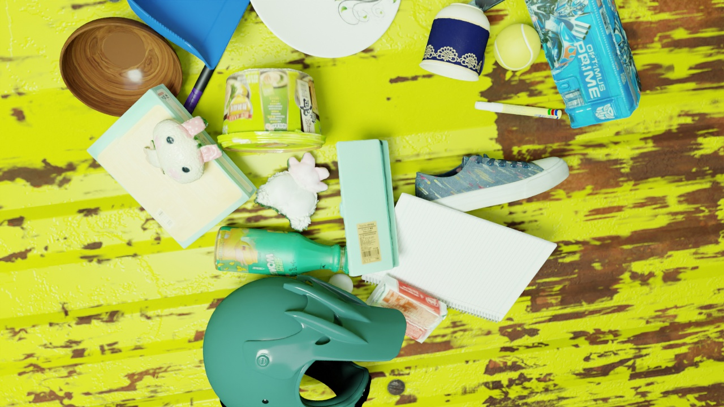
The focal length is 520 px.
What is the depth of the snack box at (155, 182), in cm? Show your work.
Edge pixels: (123, 114), (225, 217)
True size ~ 20.4 cm
Size in the image = sqrt((225 - 123)**2 + (217 - 114)**2) = 145 px
Depth = focal length * true size / size in the image = 520 * 20.4 / 145 = 73.2 cm
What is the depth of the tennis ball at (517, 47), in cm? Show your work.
Edge pixels: (517, 23), (517, 70)
True size ~ 6.8 cm
Size in the image = 70 - 23 = 47 px
Depth = focal length * true size / size in the image = 520 * 6.8 / 47 = 75.2 cm
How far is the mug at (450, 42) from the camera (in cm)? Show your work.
Edge pixels: (467, 3), (449, 78)
True size ~ 10.9 cm
Size in the image = sqrt((467 - 449)**2 + (78 - 3)**2) = 77 px
Depth = focal length * true size / size in the image = 520 * 10.9 / 77 = 73.6 cm
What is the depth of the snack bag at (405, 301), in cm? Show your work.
Edge pixels: (376, 286), (436, 327)
True size ~ 11.4 cm
Size in the image = sqrt((436 - 376)**2 + (327 - 286)**2) = 73 px
Depth = focal length * true size / size in the image = 520 * 11.4 / 73 = 81.2 cm
